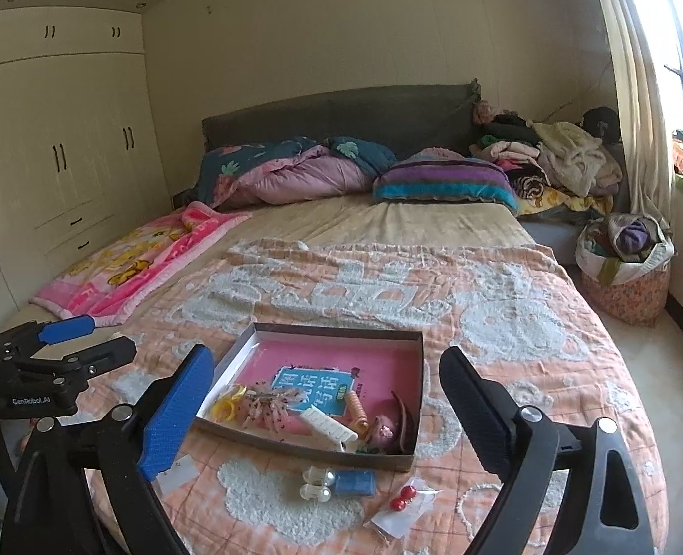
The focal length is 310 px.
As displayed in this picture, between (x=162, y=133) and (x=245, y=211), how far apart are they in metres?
1.90

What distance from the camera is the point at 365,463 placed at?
30.1 cm

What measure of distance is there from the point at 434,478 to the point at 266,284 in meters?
0.58

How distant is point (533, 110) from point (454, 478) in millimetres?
2381

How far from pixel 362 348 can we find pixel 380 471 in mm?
224

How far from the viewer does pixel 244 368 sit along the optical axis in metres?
0.49

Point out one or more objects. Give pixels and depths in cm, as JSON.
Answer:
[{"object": "orange coil", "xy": [358, 410], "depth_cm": 36.9}, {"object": "blue clip", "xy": [354, 484], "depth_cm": 27.9}]

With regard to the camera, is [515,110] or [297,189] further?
[515,110]

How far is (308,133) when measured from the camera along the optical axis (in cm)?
203.3

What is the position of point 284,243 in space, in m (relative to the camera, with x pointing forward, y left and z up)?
(0.938, 0.177, 0.104)

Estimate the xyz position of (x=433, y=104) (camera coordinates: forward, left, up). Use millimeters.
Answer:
(1790, -649, 1178)

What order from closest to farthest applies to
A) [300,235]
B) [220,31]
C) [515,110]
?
[300,235]
[515,110]
[220,31]

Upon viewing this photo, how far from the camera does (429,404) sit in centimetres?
38.3

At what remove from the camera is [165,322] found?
0.63 m

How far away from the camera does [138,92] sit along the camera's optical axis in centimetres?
206.8

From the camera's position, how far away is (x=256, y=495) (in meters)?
0.29

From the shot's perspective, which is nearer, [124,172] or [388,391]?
[388,391]

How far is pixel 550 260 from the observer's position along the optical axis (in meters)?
0.66
